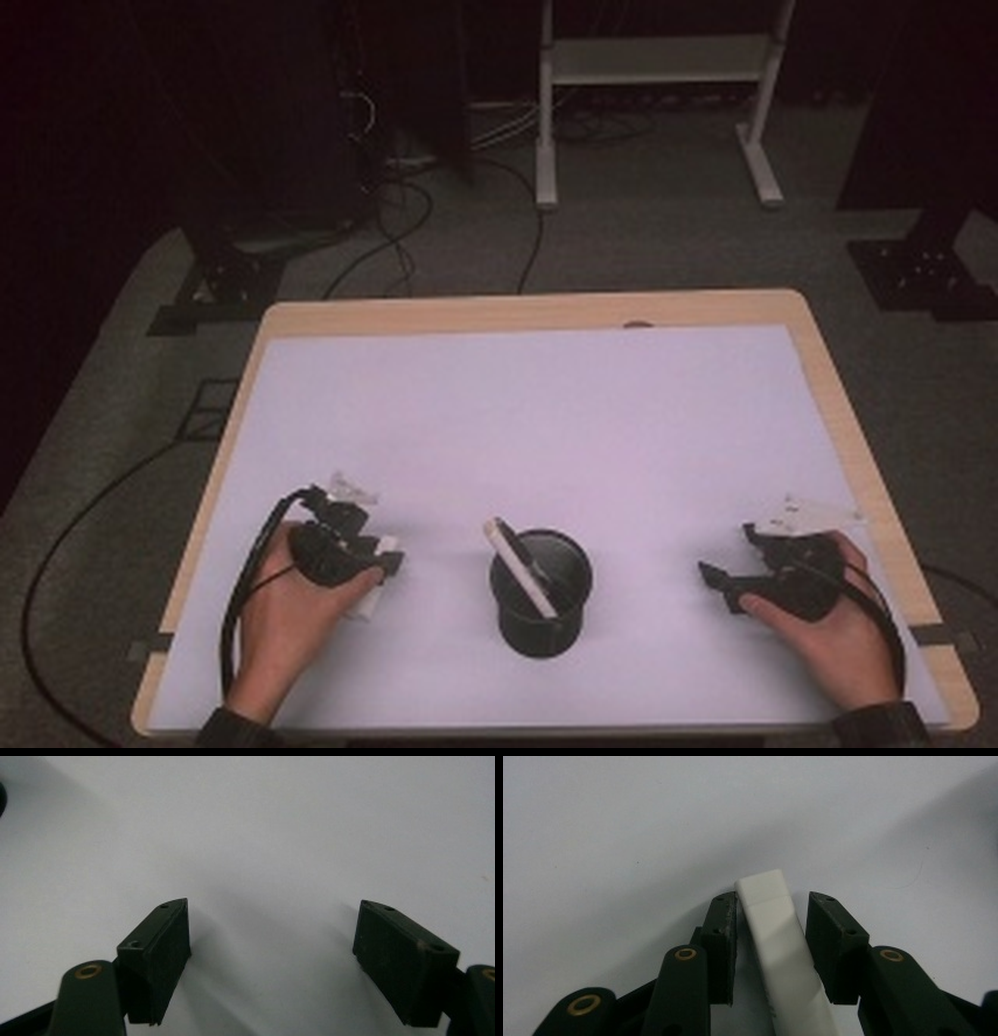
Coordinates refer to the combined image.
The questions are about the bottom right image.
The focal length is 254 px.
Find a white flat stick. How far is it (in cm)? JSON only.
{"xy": [777, 949], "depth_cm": 8.1}
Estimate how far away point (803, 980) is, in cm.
7.8
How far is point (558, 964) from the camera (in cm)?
10.6
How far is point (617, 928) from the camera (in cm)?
11.2
